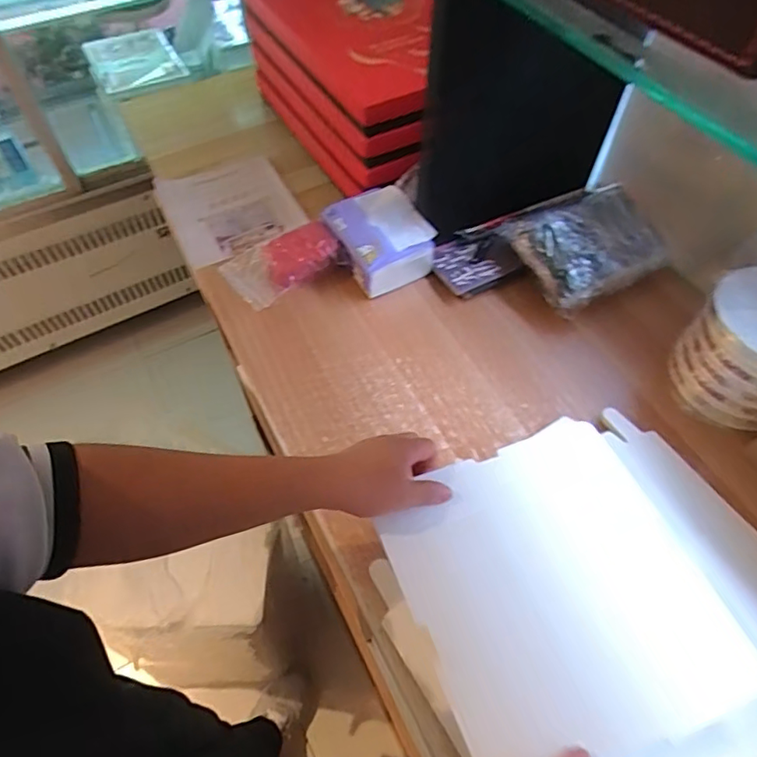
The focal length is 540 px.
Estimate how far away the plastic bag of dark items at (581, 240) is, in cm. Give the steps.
Edges: (529, 268), (643, 214)
Physical size ≈ 17.4 cm
Size in pixels = sqrt((643 - 529)^2 + (268 - 214)^2) = 126 px
Distance = focal length * physical size / size in pixels = 540 * 17.4 / 126 = 74.6 cm
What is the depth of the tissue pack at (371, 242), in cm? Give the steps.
Edges: (360, 194), (411, 283)
Physical size ≈ 14.1 cm
Size in pixels = sqrt((411 - 360)^2 + (283 - 194)^2) = 103 px
Distance = focal length * physical size / size in pixels = 540 * 14.1 / 103 = 73.9 cm
